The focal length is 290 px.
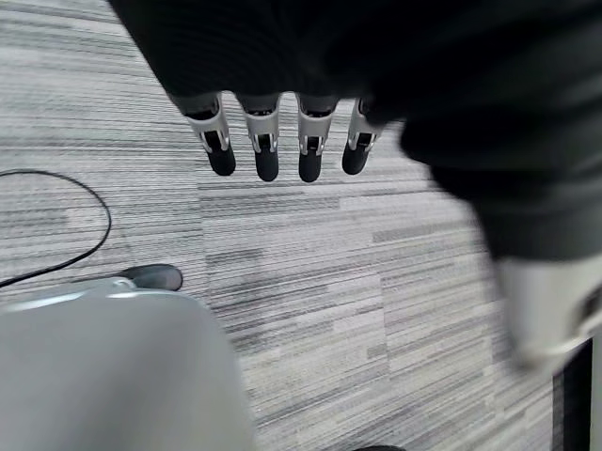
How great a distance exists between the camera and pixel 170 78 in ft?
0.257

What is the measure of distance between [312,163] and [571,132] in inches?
5.30

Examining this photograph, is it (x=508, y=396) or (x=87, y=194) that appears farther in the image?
(x=508, y=396)

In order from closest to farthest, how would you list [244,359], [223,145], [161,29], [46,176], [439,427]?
[161,29], [223,145], [46,176], [244,359], [439,427]

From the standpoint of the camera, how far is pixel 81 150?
50.4 centimetres

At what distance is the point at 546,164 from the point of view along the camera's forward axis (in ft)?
0.226

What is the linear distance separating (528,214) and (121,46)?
0.671m

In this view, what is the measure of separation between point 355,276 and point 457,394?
0.513 m

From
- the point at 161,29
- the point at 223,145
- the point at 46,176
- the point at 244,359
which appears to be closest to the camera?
the point at 161,29

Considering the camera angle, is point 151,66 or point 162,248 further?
point 162,248

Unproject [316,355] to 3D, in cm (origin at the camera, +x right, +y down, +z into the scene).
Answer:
(2.1, 26.5, 68.7)

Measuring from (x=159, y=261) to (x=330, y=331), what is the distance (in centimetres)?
40.3

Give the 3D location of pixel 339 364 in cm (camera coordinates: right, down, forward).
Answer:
(7.6, 29.5, 71.2)

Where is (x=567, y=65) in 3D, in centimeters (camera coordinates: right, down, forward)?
(4.5, -3.0, 5.0)

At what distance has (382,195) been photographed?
736 millimetres

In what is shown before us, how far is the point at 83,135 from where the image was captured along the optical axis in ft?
1.654

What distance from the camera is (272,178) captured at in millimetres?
207

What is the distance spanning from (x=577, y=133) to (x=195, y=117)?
0.128 meters

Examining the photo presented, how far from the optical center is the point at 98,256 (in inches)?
20.34

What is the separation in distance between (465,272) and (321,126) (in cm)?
86.0

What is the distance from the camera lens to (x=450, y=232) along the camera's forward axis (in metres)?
0.831

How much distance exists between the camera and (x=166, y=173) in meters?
0.552

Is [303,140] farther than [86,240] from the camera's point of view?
No
